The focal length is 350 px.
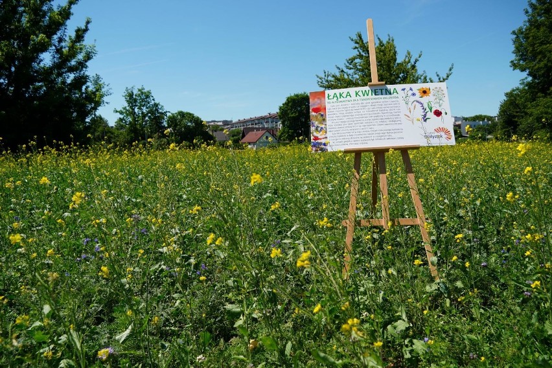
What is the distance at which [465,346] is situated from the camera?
6.59 ft

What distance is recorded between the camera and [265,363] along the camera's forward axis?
6.73 ft

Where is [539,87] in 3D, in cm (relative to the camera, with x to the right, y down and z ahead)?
(2057, -751, 2764)

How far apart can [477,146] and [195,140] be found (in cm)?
679

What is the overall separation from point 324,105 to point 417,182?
131 cm

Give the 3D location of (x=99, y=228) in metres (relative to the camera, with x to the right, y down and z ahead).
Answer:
(-1.06, 0.27, 2.13)

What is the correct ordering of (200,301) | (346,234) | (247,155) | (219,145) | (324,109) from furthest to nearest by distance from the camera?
(247,155)
(219,145)
(324,109)
(346,234)
(200,301)

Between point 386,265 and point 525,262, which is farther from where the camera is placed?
point 386,265

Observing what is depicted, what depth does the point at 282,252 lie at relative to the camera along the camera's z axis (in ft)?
11.1

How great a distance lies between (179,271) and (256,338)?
666 mm

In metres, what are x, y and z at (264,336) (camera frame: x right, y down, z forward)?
(-0.05, 0.72, 1.66)

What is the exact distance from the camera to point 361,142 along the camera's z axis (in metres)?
3.41

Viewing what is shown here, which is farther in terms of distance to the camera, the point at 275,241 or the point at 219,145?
the point at 219,145

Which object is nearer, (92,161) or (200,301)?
(200,301)

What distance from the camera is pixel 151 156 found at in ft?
32.1

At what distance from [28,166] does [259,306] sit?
371 inches

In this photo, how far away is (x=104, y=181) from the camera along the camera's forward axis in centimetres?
678

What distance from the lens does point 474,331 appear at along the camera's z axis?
6.82 ft

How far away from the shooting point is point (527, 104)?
89.8 feet

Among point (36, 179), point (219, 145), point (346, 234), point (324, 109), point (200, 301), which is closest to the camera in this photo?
point (200, 301)

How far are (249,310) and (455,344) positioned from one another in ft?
3.94

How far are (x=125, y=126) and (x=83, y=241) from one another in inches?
2107

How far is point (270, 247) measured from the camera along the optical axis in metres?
3.30
